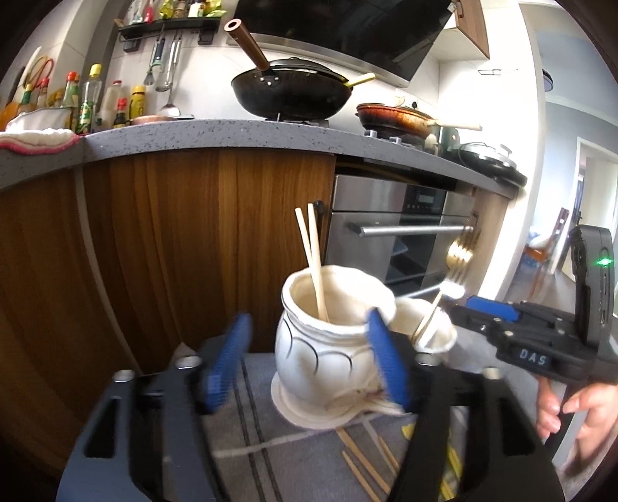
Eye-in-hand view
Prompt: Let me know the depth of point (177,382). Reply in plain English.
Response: It's 2.6 in away.

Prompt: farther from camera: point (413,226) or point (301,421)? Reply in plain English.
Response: That's point (413,226).

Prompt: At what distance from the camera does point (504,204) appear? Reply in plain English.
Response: Point (504,204) sits about 33.1 in away.

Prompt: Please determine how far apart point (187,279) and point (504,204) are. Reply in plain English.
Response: My estimate is 50.3 in.

